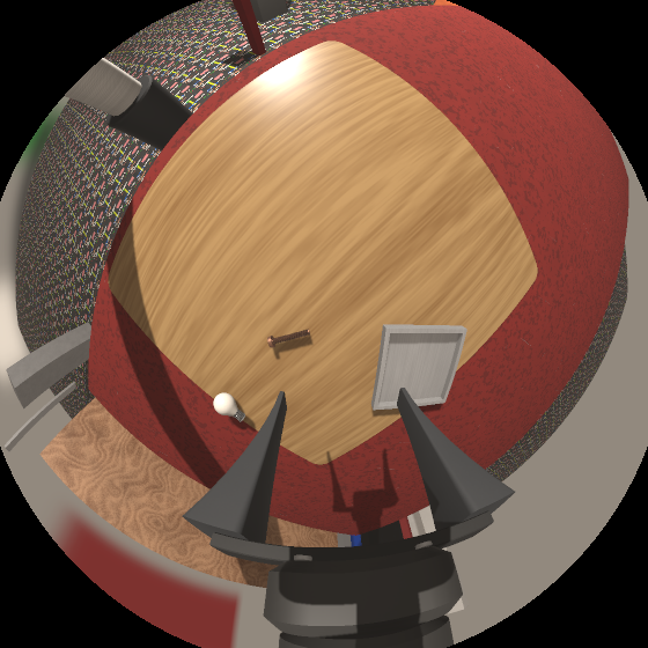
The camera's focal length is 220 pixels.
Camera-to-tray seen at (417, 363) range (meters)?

Roughly 0.217m

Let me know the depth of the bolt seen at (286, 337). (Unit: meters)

Roughly 0.199m

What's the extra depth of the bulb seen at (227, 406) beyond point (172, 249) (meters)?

Roughly 0.035m

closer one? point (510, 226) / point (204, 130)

Point (204, 130)

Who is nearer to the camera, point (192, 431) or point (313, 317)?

Point (313, 317)

